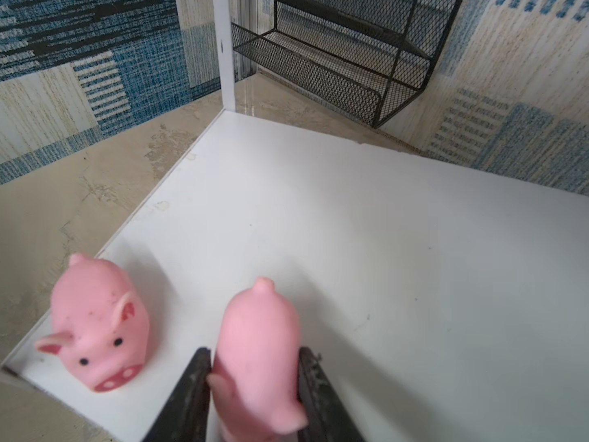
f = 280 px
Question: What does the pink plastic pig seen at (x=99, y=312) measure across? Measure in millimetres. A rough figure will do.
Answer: The pink plastic pig seen at (x=99, y=312): about 37 mm.

